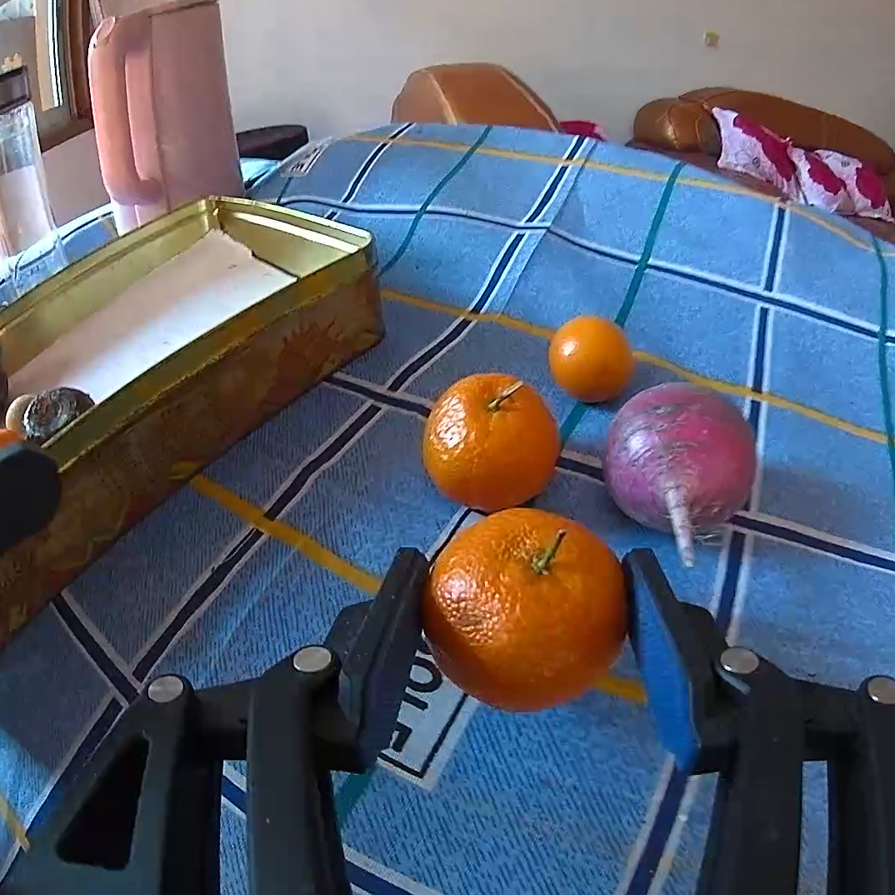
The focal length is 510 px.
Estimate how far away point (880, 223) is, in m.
2.05
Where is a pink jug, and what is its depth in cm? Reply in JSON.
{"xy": [156, 63], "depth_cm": 24.1}
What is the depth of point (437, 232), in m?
0.31
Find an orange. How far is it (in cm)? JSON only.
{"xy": [526, 593], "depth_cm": 9.6}
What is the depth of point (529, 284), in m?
0.27
